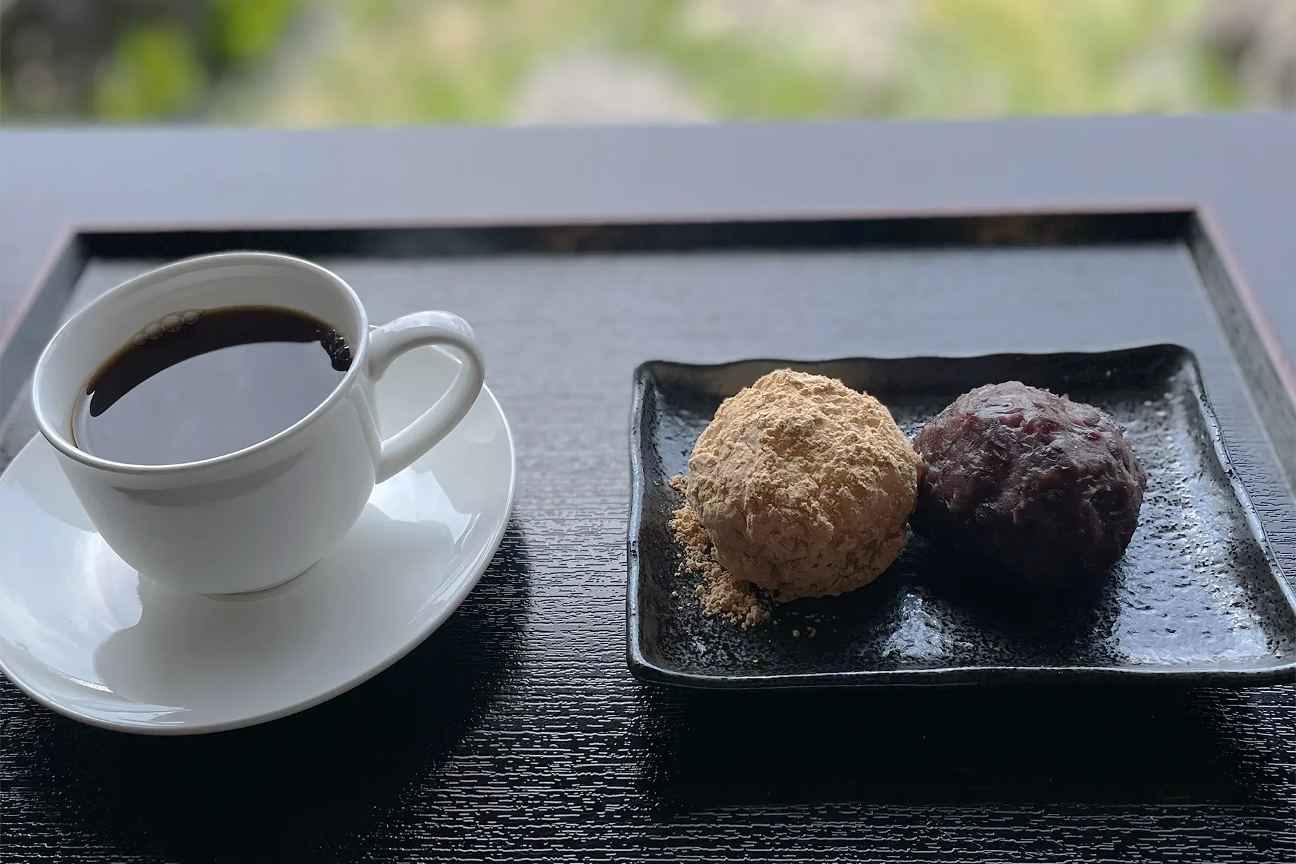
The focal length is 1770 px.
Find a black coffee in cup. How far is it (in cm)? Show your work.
Location: (208, 383)
Edges: (73, 425), (345, 342)
Size in pixels = sqrt((345 - 73)^2 + (425 - 342)^2) = 284 px
Actual size ≈ 6.9 cm
Distance from the camera = focal length * actual size / size in pixels = 1770 * 6.9 / 284 = 43.0 cm
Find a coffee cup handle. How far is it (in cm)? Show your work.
Location: (447, 401)
Edges: (408, 466), (437, 312)
Size in pixels = sqrt((437 - 408)^2 + (466 - 312)^2) = 157 px
Actual size ≈ 3.9 cm
Distance from the camera = focal length * actual size / size in pixels = 1770 * 3.9 / 157 = 44.0 cm
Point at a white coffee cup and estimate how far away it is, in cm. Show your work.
Location: (270, 474)
Edges: (64, 470), (484, 373)
Size in pixels = sqrt((484 - 64)^2 + (470 - 373)^2) = 431 px
Actual size ≈ 10.1 cm
Distance from the camera = focal length * actual size / size in pixels = 1770 * 10.1 / 431 = 41.5 cm
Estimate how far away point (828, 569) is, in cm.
42.4
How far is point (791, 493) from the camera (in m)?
0.423
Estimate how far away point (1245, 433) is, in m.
0.491
